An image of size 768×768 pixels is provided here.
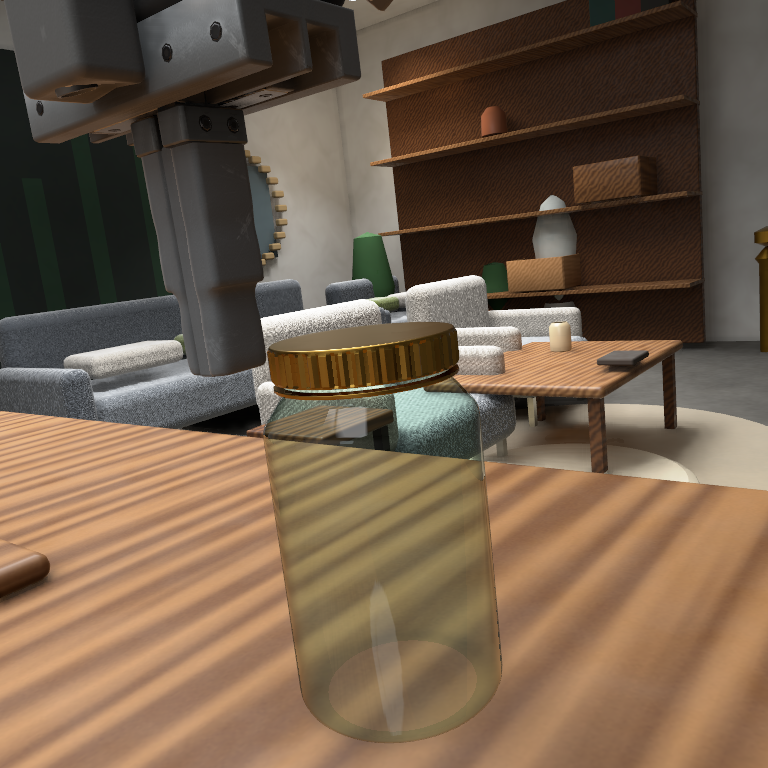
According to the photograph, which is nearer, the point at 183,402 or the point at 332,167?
the point at 183,402

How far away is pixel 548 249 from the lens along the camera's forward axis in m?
6.307

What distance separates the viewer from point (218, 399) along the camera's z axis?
4347 mm

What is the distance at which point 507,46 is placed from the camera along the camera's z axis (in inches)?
248.48

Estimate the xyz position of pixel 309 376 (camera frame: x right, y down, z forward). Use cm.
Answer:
(-2.6, -0.3, 24.3)

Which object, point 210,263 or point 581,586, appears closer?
point 210,263

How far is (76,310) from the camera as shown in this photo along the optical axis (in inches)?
176.28

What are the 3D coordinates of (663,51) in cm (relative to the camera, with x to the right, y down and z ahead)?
(222.0, -264.1, 555.8)

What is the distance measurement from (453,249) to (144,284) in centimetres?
300.5

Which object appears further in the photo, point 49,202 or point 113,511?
point 49,202

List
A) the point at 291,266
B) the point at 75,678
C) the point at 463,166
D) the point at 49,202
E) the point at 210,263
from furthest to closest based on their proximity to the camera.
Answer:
1. the point at 291,266
2. the point at 463,166
3. the point at 49,202
4. the point at 75,678
5. the point at 210,263

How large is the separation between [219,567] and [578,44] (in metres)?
6.396

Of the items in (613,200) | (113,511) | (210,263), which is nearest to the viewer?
(210,263)

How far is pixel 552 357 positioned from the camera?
3507 mm

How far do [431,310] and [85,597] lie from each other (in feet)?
12.912

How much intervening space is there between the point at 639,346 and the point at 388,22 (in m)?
5.467

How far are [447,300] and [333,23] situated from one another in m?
4.264

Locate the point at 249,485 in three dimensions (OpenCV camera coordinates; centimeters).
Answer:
(-11.5, 8.6, 59.6)

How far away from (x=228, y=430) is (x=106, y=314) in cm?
110.6

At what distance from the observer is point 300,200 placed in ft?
24.966

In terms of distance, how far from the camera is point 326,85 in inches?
8.27

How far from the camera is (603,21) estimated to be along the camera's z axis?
5.629 m

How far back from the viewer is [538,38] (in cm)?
612.9
